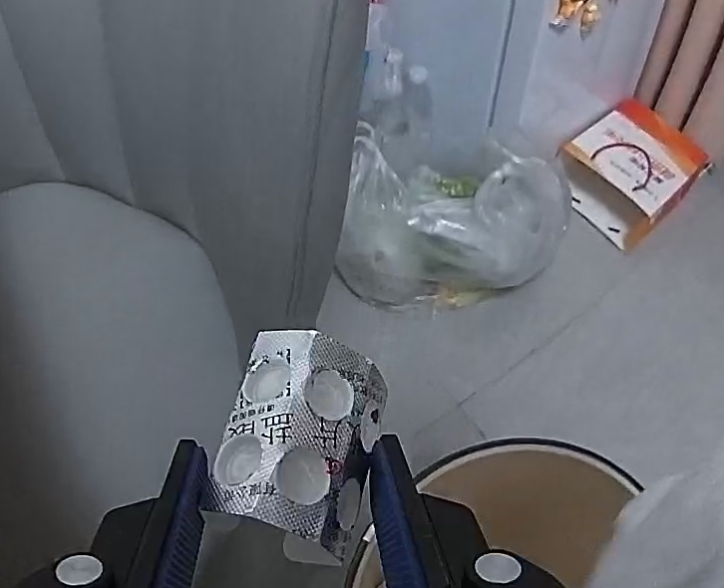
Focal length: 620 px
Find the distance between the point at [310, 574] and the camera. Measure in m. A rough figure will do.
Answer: 0.73 m
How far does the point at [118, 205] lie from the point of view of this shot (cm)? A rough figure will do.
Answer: 49 cm
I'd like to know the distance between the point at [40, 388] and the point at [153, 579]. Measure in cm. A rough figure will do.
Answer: 38 cm
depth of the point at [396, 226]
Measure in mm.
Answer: 838 mm
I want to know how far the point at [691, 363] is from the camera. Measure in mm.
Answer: 919 mm
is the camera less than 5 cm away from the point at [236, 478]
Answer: no
